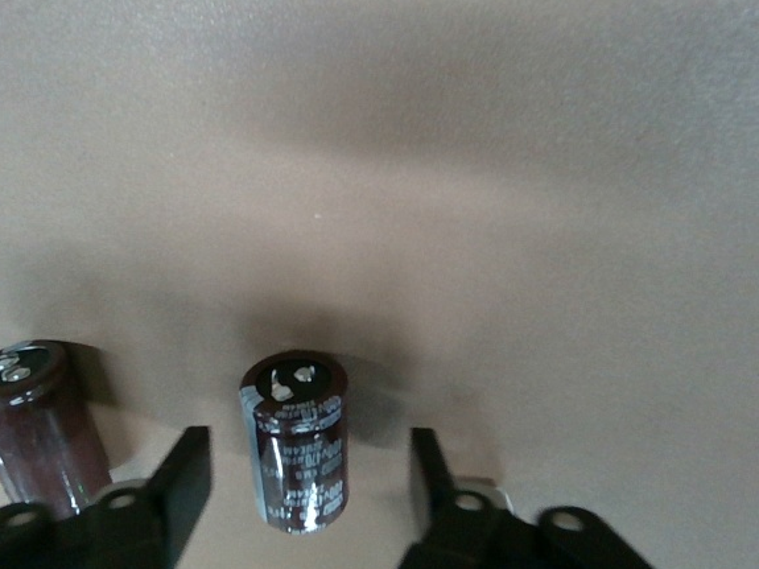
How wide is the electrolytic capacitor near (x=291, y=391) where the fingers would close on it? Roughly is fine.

0.03 m.

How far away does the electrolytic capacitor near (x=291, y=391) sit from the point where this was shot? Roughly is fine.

0.14 m.

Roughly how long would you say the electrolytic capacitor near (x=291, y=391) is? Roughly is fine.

0.05 m.

